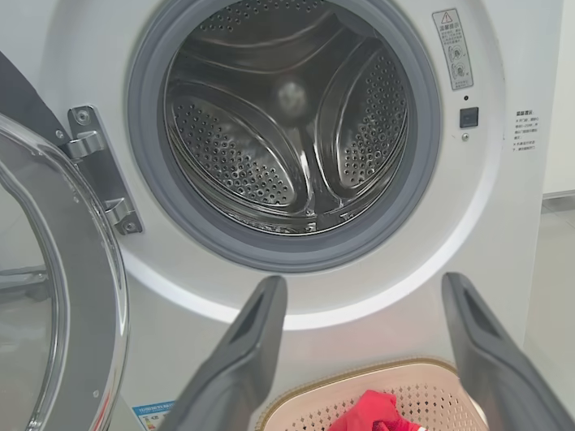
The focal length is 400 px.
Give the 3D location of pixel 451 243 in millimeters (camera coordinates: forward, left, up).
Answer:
(483, -211, -35)

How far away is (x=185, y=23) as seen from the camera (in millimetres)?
412

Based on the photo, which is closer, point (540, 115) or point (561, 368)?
point (540, 115)

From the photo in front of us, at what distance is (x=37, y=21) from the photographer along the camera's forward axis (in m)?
0.400

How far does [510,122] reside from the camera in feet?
1.357

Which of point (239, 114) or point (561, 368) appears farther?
point (561, 368)

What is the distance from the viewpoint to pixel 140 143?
458mm

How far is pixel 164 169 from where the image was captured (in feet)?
1.545

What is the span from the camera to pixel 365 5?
0.392 m

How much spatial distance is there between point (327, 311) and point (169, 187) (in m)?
0.250

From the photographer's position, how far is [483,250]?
18.95 inches

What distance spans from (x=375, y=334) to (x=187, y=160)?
33.6 centimetres

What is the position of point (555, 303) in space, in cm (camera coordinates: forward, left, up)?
(87.5, -66.4, -21.7)

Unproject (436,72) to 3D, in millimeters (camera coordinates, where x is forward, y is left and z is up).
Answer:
(416, -160, 154)

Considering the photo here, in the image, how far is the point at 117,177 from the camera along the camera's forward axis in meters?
0.459

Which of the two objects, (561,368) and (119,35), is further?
(561,368)

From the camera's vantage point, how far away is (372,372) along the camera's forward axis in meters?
0.546

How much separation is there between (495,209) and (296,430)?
1.312 ft

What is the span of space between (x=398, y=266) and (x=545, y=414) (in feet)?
1.538

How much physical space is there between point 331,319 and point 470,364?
0.457 metres

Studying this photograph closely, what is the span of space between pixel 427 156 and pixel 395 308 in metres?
0.214
